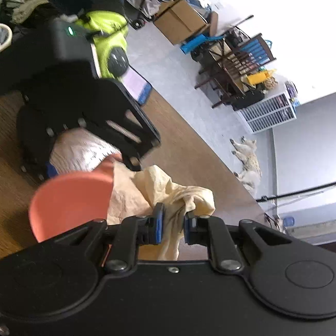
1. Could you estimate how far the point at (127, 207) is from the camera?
141 millimetres.
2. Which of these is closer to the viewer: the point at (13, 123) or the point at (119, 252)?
Going with the point at (119, 252).
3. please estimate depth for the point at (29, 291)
Close to 36 millimetres.
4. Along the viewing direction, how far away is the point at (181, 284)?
Roughly 48 millimetres.
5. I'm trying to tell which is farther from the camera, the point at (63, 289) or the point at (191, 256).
The point at (191, 256) is deeper.
